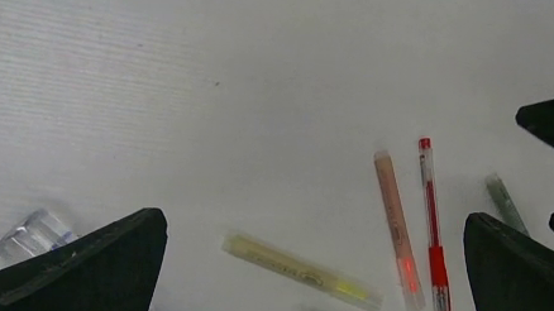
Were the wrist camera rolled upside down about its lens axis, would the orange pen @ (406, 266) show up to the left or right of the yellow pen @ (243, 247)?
Left
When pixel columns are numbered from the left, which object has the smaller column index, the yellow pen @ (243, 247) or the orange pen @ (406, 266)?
The yellow pen
